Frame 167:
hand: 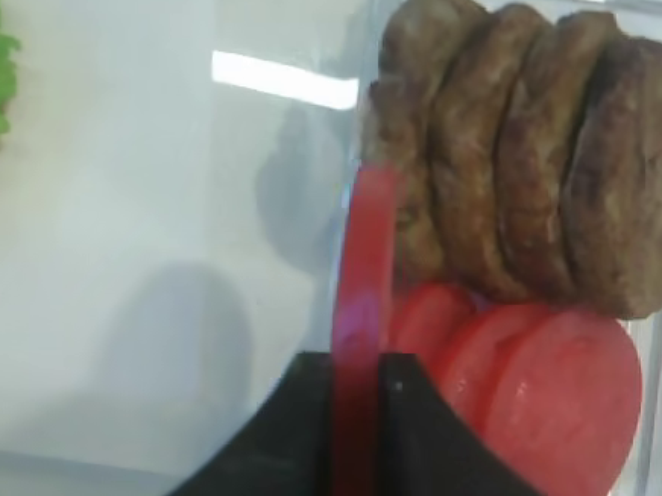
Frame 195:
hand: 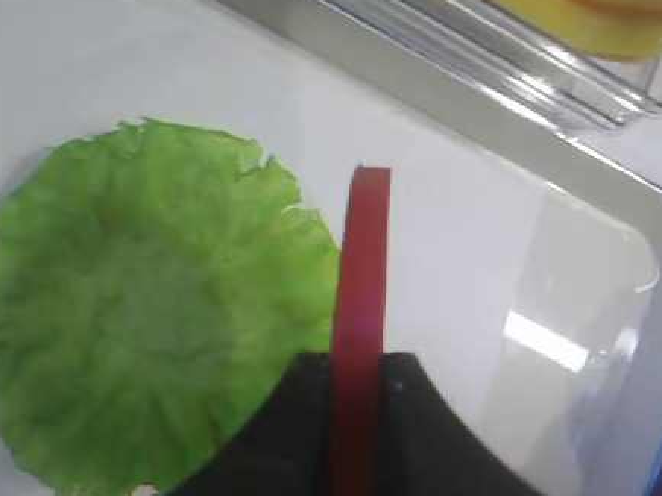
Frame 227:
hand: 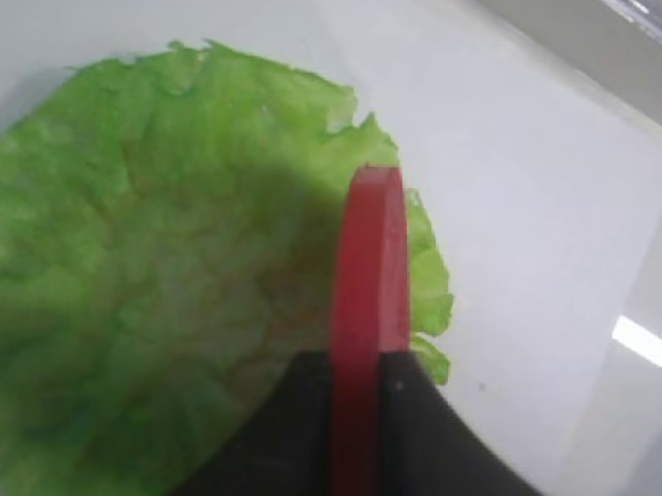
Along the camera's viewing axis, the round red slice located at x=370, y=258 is 11.8 centimeters out.
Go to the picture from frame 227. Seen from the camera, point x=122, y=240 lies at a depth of 17.0 centimeters.
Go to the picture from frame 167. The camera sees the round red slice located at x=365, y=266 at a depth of 11.7 centimeters.
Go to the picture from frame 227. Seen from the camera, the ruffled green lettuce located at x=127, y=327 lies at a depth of 17.1 centimeters.
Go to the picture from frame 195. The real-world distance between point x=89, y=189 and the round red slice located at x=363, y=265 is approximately 14.0 centimeters.
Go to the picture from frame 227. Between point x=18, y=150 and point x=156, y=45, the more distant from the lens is point x=156, y=45.
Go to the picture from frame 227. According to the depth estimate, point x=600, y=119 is 22.6 centimeters from the camera.
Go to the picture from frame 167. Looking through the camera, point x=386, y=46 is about 20.4 centimeters away.
